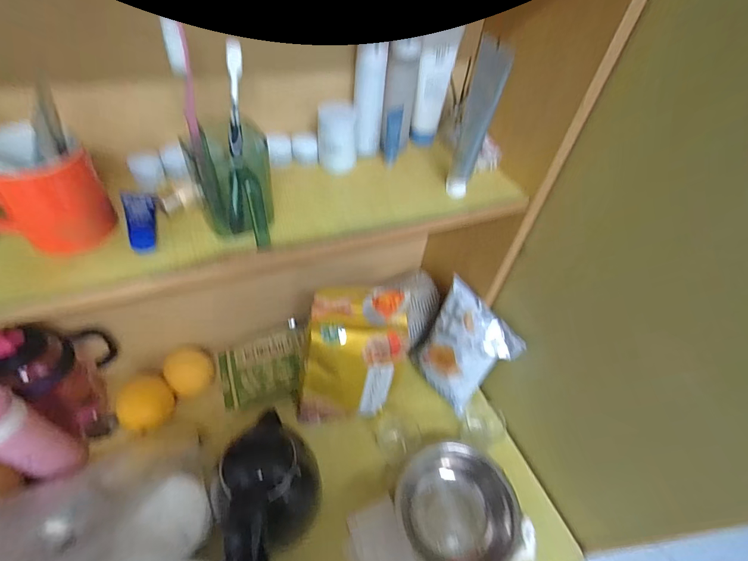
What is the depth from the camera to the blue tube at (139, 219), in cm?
40.2
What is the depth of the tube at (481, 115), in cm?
45.1
